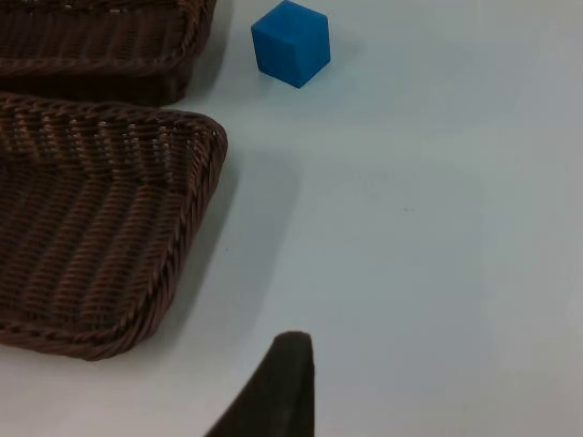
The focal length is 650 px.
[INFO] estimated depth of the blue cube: 55.7 cm
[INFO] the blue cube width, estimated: 7.6 cm
